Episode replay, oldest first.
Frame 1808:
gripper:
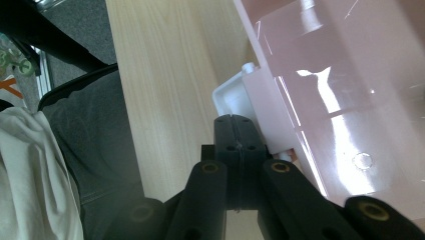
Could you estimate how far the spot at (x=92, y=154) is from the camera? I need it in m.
About 0.330 meters.
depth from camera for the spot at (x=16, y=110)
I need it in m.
0.344 meters.
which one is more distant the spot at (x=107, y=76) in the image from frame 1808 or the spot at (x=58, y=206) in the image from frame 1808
The spot at (x=107, y=76) in the image from frame 1808.
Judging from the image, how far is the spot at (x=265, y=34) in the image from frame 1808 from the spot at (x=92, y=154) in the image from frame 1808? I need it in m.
approx 0.296 meters
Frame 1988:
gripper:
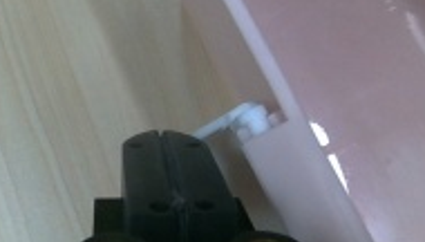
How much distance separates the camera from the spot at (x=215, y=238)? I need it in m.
Maybe 0.083 meters.
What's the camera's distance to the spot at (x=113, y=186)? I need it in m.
0.210 meters.
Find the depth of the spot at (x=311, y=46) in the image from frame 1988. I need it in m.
Somewhere near 0.211 meters.
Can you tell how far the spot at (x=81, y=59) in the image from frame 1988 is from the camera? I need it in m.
Estimated at 0.217 meters.
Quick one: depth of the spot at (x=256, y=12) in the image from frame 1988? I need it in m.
It's 0.213 meters away.
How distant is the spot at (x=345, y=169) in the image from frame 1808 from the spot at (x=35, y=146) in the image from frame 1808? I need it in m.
approx 0.393 meters
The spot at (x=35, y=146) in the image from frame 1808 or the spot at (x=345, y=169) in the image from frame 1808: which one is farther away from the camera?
The spot at (x=35, y=146) in the image from frame 1808 is more distant.
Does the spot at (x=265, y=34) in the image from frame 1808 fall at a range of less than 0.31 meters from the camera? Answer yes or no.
Yes.
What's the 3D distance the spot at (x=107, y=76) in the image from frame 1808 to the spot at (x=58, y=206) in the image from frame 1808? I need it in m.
Around 0.206 meters.
